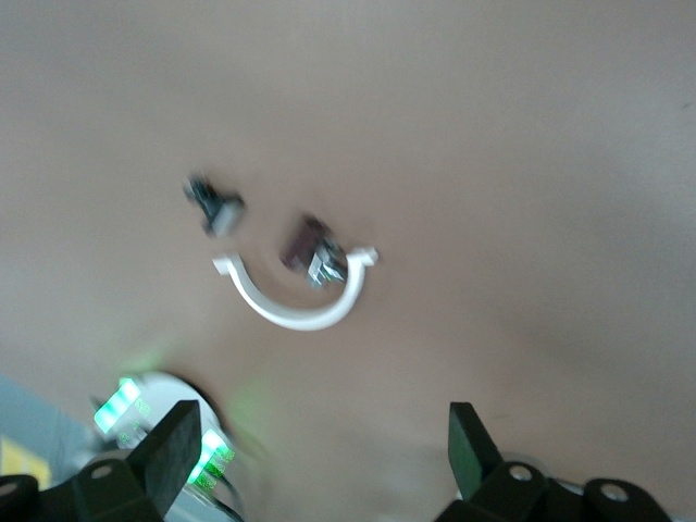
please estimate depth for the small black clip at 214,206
It's 47.5 cm away.
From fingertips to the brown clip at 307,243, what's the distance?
About 31.7 cm from the brown clip at 307,243.
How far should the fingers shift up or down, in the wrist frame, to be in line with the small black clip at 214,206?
Shift 10.2 cm up to line up.
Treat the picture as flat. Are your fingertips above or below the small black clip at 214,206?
The fingertips appear below the small black clip at 214,206 in the picture.
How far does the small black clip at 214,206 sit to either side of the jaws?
Should be 14.4 cm to the left.
